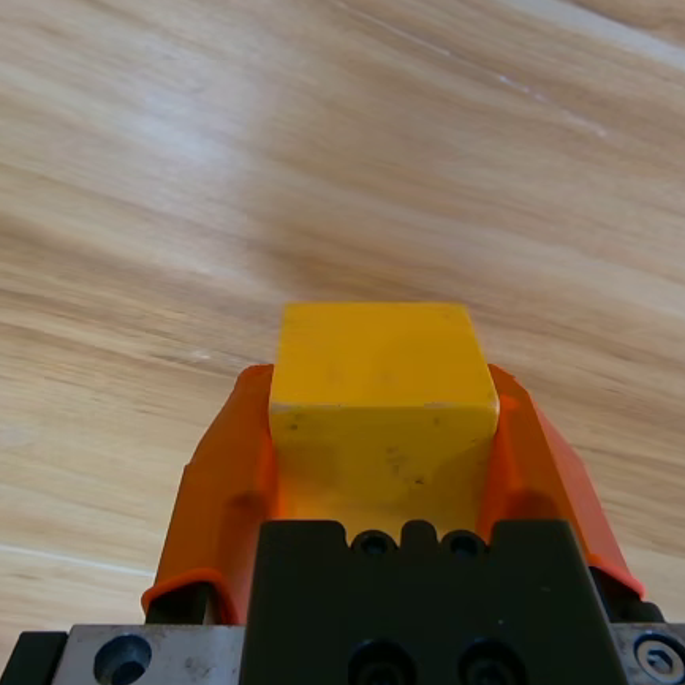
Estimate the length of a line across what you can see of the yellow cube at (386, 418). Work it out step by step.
Actual span ≈ 4.1 cm
Edge pixels: (269, 418), (499, 418)
Span in the image = 499 - 269 = 230 px
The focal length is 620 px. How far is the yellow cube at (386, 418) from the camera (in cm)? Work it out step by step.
Depth = focal length · actual span / span in the image = 620 · 4.1 / 230 = 11.1 cm
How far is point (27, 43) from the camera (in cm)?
13.8
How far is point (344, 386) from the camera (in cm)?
11.4
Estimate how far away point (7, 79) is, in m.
0.142
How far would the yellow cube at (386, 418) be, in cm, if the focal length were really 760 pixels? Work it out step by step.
Depth = focal length · actual span / span in the image = 760 · 4.1 / 230 = 13.5 cm
